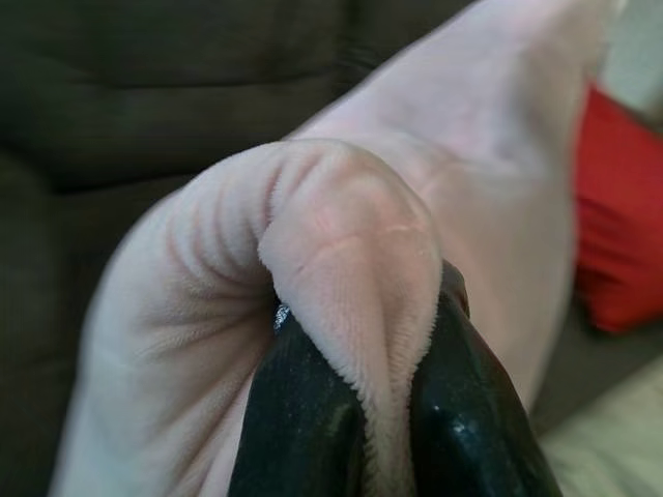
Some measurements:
From this vantage point, how far off is the point at column 123, row 443?
4 in

In the actual world, the point at column 168, row 393 is how far from the point at column 384, row 21?
32 in

What's the camera depth reading for the point at column 119, row 373?
4 in

checking depth order, the point at column 168, row 393 or the point at column 384, row 21 nearer the camera?
The point at column 168, row 393

Along the viewing direction, how far away is the point at column 140, row 231?
4 in

Report the depth value at the point at column 255, row 328.
4 in

